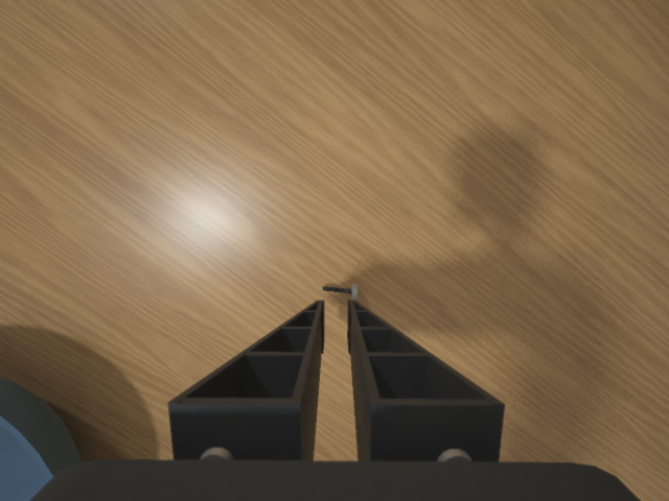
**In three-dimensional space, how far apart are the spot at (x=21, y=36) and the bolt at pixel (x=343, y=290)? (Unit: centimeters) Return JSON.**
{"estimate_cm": 17.8}

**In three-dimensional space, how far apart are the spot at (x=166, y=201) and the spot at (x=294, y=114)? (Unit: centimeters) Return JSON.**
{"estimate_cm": 7.2}

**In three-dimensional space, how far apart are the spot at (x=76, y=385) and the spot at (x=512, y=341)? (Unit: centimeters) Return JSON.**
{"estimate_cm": 22.5}

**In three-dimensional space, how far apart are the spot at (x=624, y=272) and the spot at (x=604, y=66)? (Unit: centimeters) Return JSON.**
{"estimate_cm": 9.7}

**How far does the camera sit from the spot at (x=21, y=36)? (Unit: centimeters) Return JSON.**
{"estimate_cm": 12.9}

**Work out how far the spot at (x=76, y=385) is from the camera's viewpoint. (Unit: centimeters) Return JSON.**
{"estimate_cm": 15.4}

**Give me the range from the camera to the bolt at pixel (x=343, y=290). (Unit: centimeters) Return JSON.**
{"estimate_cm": 14.2}

